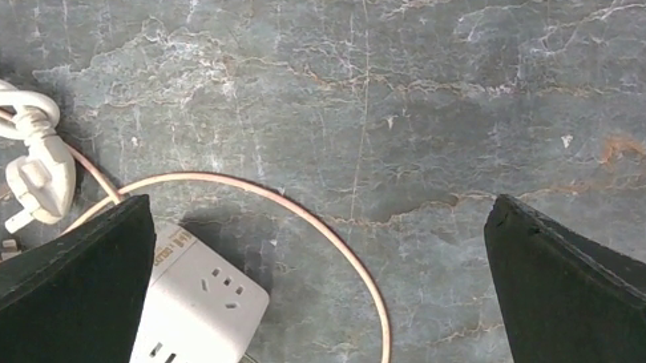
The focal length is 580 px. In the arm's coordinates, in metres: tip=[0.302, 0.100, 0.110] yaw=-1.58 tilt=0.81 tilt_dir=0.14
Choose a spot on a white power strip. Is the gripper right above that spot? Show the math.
White power strip: pixel (205, 302)
Where the gripper would land: (360, 159)
Gap right in the image: about -0.054 m
Gap up in the image: about -0.049 m
Image right, in the arm's axes = (cos(yaw), sin(yaw)) = (cos(-1.58), sin(-1.58)) = (-0.009, -1.000)
Image up, in the arm's axes = (-sin(yaw), cos(yaw)) = (1.000, -0.009)
Move = gap right * image right + gap up * image up = -0.054 * (-0.009, -1.000) + (-0.049) * (1.000, -0.009) = (-0.049, 0.054) m
Target = tip + move = (0.302, 0.100) + (-0.049, 0.054) = (0.253, 0.154) m
Distance to move = sqrt((-0.049)^2 + 0.054^2) = 0.073 m
Lined up (within 0.02 m)? 0.073 >= 0.02, so no
